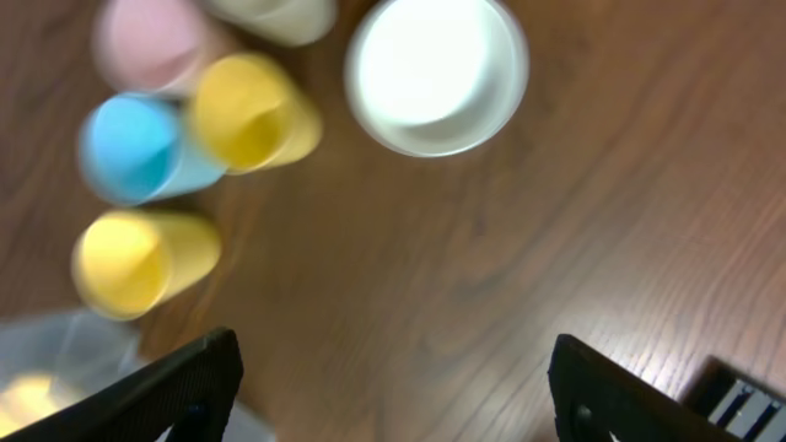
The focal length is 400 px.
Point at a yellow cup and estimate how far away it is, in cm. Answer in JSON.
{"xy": [145, 253], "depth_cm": 34.1}
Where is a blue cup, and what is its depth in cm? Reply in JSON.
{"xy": [143, 163], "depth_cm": 31.1}
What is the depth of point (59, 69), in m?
0.385
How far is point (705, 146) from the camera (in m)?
0.294
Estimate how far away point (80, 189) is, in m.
0.392
